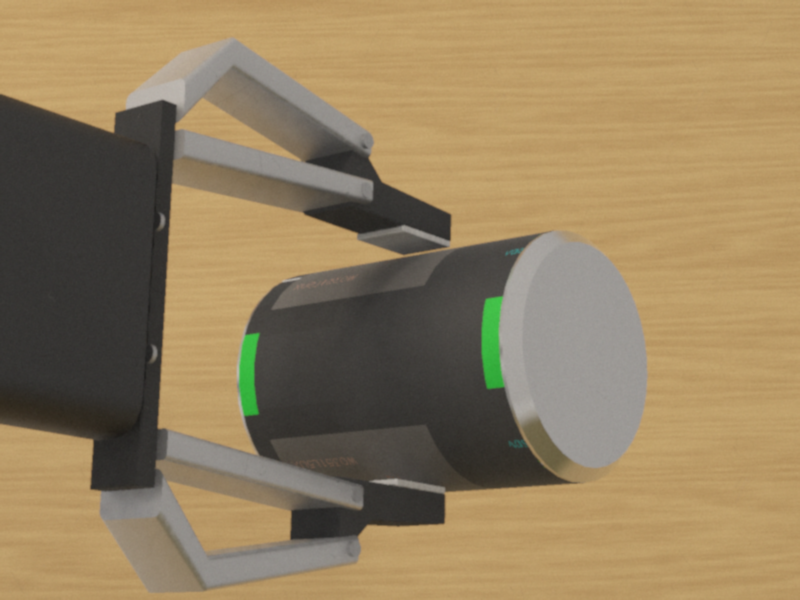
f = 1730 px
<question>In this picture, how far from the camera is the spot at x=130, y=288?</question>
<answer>That's 16.7 inches.</answer>
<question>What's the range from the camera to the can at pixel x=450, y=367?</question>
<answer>Roughly 19.2 inches.</answer>
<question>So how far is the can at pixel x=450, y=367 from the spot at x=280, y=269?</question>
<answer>Around 45.4 inches, point to point.</answer>
